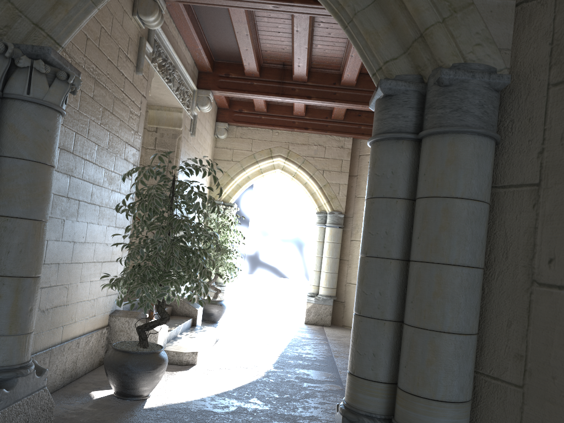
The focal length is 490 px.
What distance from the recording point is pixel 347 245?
7695 mm

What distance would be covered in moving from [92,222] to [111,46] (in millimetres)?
1239

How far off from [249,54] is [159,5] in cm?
165

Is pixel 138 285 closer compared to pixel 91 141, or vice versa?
pixel 138 285

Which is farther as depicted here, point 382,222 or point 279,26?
point 279,26

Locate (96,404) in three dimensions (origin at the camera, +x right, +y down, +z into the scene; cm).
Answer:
(-112, 103, 295)

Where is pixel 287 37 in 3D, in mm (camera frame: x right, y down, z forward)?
(56, -2106, 5215)

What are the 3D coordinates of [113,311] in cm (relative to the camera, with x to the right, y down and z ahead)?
(-139, 64, 401)

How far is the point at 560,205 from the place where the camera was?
1572mm

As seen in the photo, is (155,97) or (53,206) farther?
(155,97)

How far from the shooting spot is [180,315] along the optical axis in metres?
5.50

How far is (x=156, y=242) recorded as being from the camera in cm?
311

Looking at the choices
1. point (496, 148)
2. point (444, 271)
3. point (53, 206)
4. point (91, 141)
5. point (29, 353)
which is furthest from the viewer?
point (91, 141)

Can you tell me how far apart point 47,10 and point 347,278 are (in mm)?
6199

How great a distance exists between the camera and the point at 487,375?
174cm

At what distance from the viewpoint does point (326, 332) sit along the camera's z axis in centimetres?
686

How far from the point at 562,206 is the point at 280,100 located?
493 centimetres

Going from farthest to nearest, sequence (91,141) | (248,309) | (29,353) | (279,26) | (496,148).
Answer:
(248,309) > (279,26) > (91,141) > (29,353) > (496,148)

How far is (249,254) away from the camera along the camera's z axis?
30.9ft

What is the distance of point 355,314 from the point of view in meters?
1.94

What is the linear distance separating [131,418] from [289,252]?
6712 millimetres

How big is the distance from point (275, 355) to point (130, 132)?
255cm

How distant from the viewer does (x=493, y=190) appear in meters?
1.81
